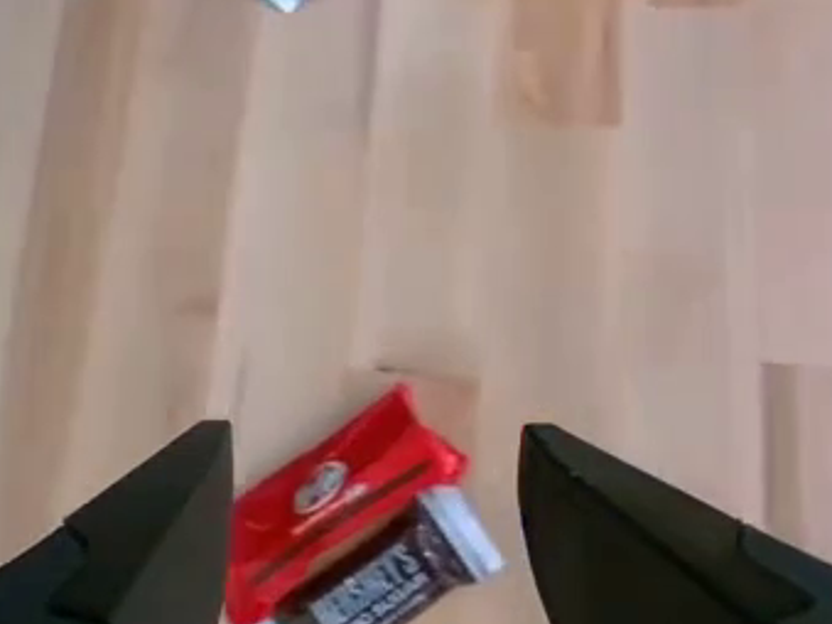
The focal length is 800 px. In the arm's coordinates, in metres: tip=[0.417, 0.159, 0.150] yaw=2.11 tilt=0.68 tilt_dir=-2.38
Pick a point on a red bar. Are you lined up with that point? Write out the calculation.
Red bar: at (330, 492)
Spot straight below the gripper: (433, 530)
Error right in the image ≈ -0.030 m
Error up in the image ≈ 0.010 m
Image right, in the arm's axes = (cos(yaw), sin(yaw)) = (cos(2.11), sin(2.11)) = (-0.513, 0.858)
Image up, in the arm's axes = (-sin(yaw), cos(yaw)) = (-0.858, -0.513)
Move = error right · image right + error up · image up = -0.030 · (-0.513, 0.858) + 0.010 · (-0.858, -0.513) = (0.007, -0.031) m
New position = tip + move = (0.417, 0.159) + (0.007, -0.031) = (0.424, 0.128) m
Distance to move = √(0.007² + (-0.031)²) = 0.032 m
Lined up (within 0.02 m)? 0.032 ≥ 0.02, so no
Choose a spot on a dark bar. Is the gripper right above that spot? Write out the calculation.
Dark bar: at (371, 598)
Spot straight below the gripper: (433, 530)
Error right in the image ≈ -0.020 m
Error up in the image ≈ -0.020 m
Image right, in the arm's axes = (cos(yaw), sin(yaw)) = (cos(2.11), sin(2.11)) = (-0.513, 0.858)
Image up, in the arm's axes = (-sin(yaw), cos(yaw)) = (-0.858, -0.513)
Move = error right · image right + error up · image up = -0.020 · (-0.513, 0.858) + (-0.020) · (-0.858, -0.513) = (0.027, -0.007) m
New position = tip + move = (0.417, 0.159) + (0.027, -0.007) = (0.444, 0.152) m
Distance to move = √(0.027² + (-0.007)²) = 0.028 m
Lined up (within 0.02 m)? 0.028 ≥ 0.02, so no
